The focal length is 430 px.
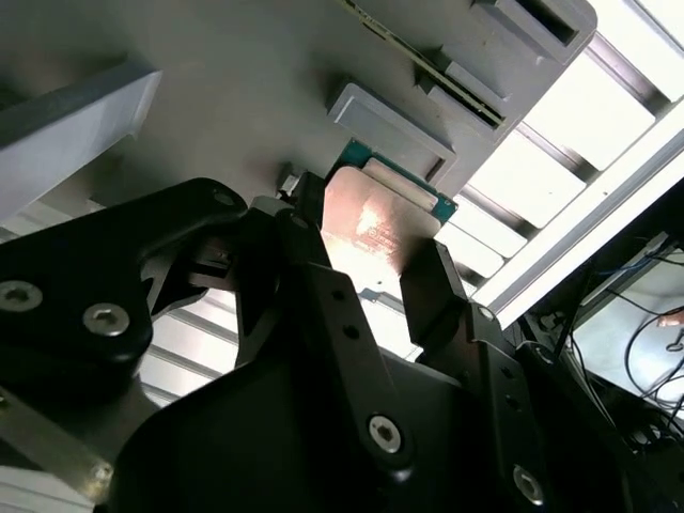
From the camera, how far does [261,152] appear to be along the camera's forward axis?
19.6 cm

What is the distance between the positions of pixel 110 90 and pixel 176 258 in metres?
0.087

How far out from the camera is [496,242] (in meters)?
0.231

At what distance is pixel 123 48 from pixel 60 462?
169 millimetres

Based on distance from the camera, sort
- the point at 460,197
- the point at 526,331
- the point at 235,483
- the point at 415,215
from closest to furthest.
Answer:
the point at 235,483
the point at 415,215
the point at 460,197
the point at 526,331

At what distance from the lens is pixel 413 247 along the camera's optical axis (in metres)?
0.151

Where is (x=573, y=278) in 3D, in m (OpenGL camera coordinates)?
(0.660, -0.068, -1.193)

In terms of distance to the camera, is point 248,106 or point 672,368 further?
point 672,368

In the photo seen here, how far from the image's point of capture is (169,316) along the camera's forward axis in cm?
26.2

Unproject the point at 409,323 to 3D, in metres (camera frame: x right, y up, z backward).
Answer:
(0.023, -0.023, -0.141)

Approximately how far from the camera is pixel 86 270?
0.231ft

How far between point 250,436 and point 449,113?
163mm

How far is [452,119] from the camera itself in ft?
0.609

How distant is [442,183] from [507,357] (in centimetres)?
11.9

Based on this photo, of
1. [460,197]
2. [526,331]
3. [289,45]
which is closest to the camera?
[289,45]

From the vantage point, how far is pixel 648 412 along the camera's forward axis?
1.522 meters

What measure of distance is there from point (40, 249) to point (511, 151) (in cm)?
19.2

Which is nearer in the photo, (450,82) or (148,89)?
(450,82)

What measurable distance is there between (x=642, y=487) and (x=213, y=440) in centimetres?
8.0

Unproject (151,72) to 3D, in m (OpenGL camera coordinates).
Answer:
(-0.078, 0.076, -0.174)

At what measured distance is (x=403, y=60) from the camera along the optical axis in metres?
0.173

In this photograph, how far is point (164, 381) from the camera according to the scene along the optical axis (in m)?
0.296

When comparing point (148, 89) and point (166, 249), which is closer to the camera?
point (166, 249)
